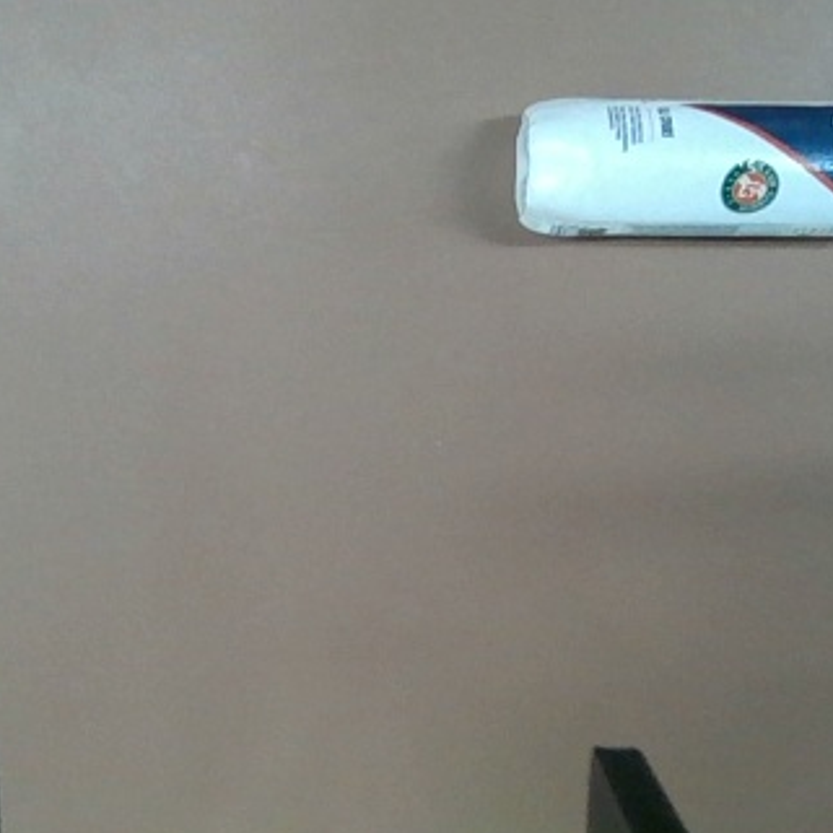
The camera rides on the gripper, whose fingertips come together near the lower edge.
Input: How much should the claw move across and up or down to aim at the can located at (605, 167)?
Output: right 5.6 inches, then up 6.5 inches
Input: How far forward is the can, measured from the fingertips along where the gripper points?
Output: 15.2 inches
